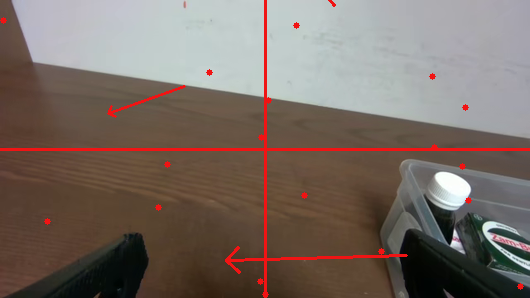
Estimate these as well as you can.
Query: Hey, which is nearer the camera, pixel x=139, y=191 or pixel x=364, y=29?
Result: pixel x=139, y=191
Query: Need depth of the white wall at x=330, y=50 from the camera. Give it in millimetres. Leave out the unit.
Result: 549
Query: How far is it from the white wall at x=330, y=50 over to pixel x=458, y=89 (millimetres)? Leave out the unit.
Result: 292
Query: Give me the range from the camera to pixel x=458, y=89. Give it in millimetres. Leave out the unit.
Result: 574
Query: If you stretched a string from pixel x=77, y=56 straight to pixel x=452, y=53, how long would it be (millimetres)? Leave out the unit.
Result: 800
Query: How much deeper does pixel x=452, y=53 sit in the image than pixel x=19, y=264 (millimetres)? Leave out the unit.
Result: 295
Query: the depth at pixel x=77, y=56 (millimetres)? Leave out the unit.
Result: 596
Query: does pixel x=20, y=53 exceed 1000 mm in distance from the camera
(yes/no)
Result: no
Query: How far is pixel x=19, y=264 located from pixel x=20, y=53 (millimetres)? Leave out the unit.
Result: 568
